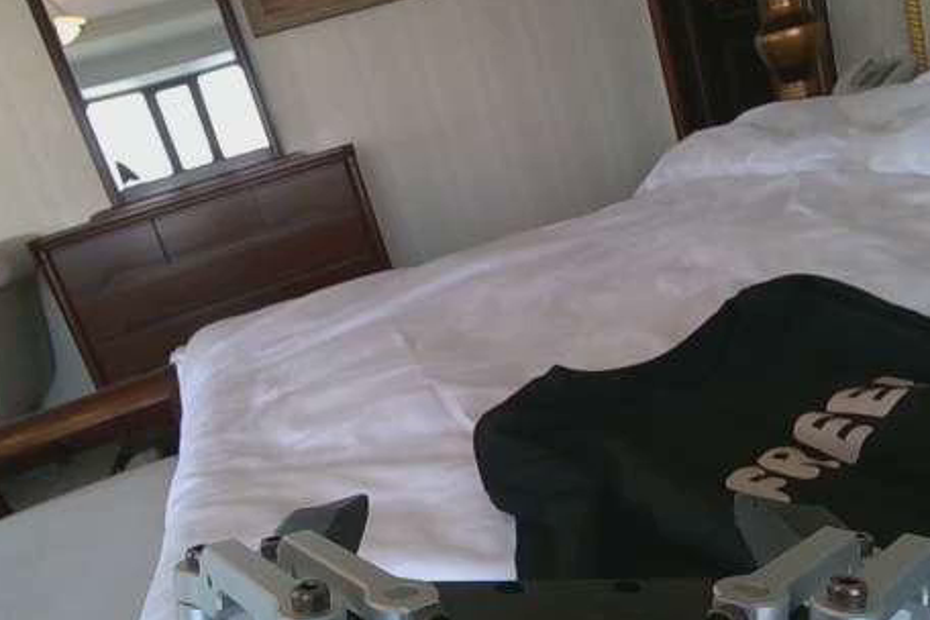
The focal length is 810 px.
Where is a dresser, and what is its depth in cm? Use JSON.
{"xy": [257, 235], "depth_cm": 294.0}
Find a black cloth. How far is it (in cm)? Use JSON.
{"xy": [816, 392], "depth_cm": 61.5}
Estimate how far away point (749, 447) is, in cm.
58.3
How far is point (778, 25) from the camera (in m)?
2.515
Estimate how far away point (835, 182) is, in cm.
123.4
